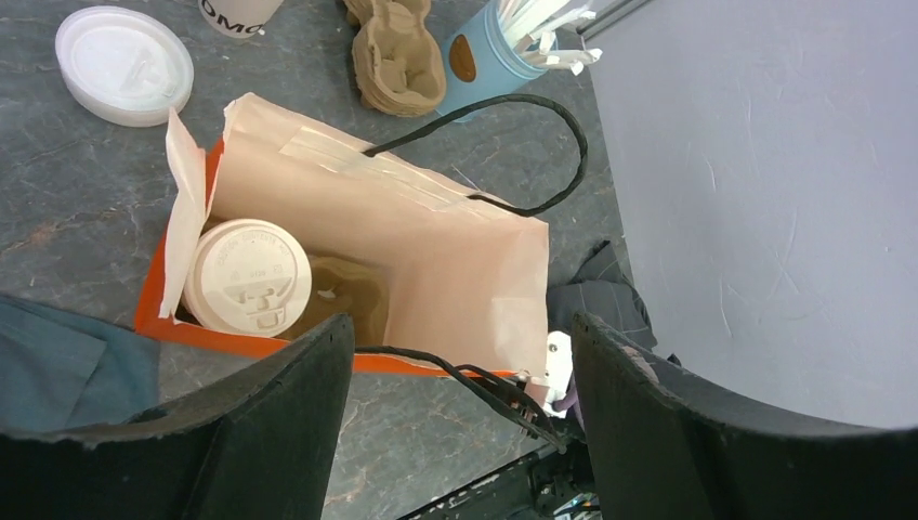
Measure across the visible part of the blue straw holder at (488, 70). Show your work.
Actual span ≈ 8.8 cm
Opposite edges: (453, 36), (494, 95)
Span in the image = √((494 - 453)² + (95 - 36)²) = 72 px
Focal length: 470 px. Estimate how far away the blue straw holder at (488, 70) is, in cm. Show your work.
Depth = focal length · actual span / span in the image = 470 · 8.8 / 72 = 57.4 cm
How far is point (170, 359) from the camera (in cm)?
40.6
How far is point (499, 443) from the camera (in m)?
0.619
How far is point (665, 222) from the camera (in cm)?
87.7
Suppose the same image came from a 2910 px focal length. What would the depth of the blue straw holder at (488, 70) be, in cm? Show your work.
Depth = focal length · actual span / span in the image = 2910 · 8.8 / 72 = 355.7 cm
